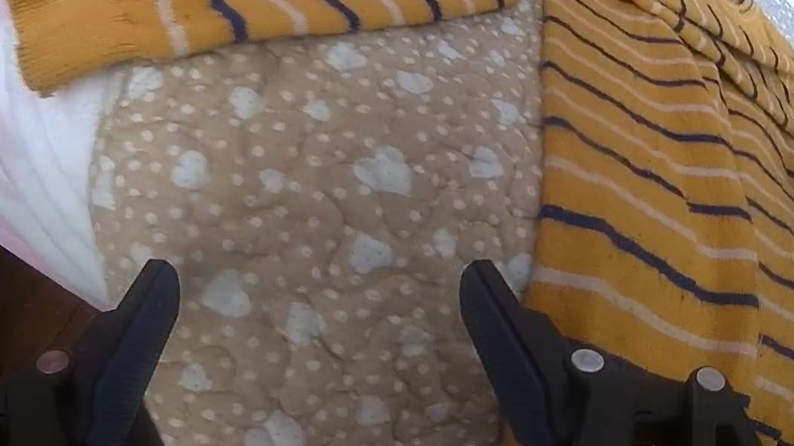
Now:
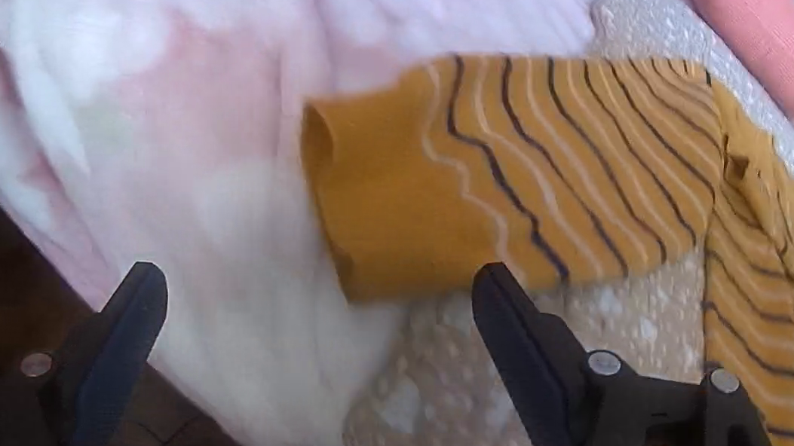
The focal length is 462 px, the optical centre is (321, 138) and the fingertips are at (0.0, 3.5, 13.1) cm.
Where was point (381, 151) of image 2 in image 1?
out of view
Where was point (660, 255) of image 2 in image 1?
[429, 10]
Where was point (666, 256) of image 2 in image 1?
[440, 11]
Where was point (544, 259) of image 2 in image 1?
[219, 20]
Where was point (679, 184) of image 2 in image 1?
out of view
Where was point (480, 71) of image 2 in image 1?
out of view
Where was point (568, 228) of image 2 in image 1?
out of view
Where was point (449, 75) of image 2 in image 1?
out of view
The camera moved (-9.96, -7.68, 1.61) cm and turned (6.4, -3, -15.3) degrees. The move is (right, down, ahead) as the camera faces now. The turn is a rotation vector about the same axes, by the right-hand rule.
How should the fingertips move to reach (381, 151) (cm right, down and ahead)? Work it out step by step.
Same point in image 1: out of view, so can't triangulate
Depth by eye: about 15.5 cm
Right of the camera = (x - centre x) * depth / focal length = (381 - 321) * 15.5 / 462 = 2.0 cm
Down from the camera = (y - centre y) * depth / focal length = (151 - 138) * 15.5 / 462 = 0.4 cm
Offset = (right, down, depth) - fingertips = (2.0, 0.4, 15.5) - (0.0, 3.5, 13.1) = (2.0, -3.1, 2.4) cm
Would the fingertips close on that exact spot? no
